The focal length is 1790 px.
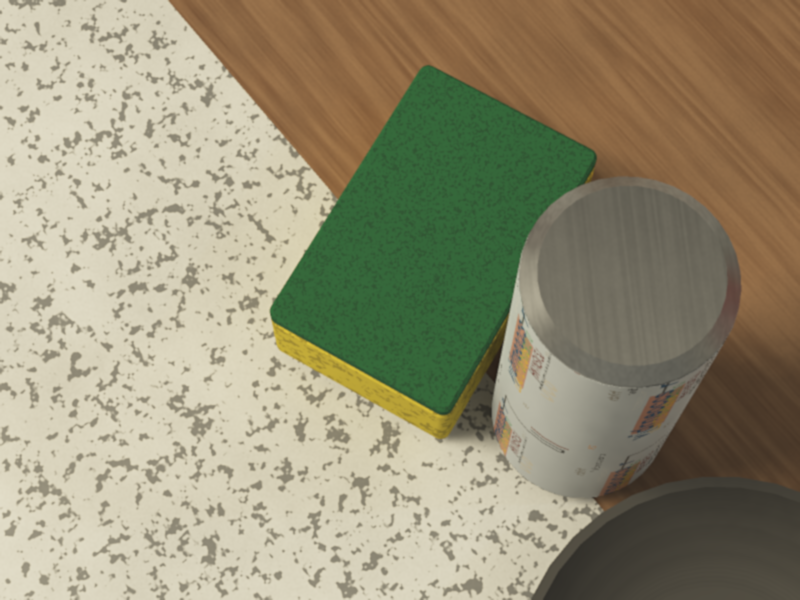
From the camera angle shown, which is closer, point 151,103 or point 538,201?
point 538,201

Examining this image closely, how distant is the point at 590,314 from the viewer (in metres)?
0.419

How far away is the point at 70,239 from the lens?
568mm

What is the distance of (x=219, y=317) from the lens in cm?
56.0

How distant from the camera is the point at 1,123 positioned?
581 millimetres

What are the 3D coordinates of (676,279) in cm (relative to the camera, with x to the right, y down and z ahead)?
(6.5, -0.5, 42.2)

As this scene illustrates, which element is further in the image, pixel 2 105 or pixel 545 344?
pixel 2 105

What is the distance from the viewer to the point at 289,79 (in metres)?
0.585

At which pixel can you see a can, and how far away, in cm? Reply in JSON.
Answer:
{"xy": [610, 332], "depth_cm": 41.8}

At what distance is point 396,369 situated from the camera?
1.697 ft

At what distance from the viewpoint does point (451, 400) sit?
514 mm

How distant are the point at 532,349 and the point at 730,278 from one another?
0.050 m

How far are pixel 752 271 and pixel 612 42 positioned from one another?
90 millimetres

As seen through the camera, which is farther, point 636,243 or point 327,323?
point 327,323

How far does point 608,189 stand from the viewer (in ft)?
1.408

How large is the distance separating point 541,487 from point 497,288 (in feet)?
0.204

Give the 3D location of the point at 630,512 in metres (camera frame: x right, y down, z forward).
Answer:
(0.066, 0.061, 0.516)

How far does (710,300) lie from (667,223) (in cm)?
2.1
